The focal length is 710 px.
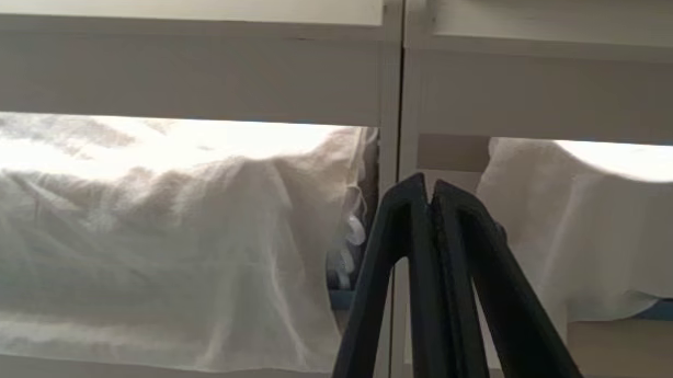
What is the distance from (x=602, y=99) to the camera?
0.547 metres

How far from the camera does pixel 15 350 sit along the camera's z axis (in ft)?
3.066

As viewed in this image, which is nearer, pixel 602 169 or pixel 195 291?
pixel 602 169

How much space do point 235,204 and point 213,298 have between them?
0.134 meters

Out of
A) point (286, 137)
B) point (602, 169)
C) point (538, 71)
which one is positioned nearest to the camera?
point (538, 71)

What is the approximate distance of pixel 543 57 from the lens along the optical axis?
52.6 centimetres

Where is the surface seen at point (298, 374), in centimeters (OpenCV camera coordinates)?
(-5.0, 24.8, 94.3)

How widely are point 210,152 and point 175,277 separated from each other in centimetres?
17.0

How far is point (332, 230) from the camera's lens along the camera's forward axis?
2.872 feet

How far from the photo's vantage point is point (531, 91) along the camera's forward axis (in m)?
0.551

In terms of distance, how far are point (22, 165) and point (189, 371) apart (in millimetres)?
339

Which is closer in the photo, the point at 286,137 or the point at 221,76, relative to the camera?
the point at 221,76

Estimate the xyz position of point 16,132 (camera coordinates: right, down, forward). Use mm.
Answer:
(-402, -70, 925)

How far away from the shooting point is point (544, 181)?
0.841m

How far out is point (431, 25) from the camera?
0.525 m

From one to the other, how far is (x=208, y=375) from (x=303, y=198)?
29.8 centimetres

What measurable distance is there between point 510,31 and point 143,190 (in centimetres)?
51.2

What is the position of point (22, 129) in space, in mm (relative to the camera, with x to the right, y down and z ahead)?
(-395, -73, 925)

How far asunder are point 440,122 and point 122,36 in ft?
0.842

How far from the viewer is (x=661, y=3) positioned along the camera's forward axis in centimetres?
53.7

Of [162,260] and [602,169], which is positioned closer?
[602,169]

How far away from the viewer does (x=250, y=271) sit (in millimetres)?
879

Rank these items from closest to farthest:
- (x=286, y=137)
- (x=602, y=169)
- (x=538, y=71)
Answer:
(x=538, y=71)
(x=602, y=169)
(x=286, y=137)
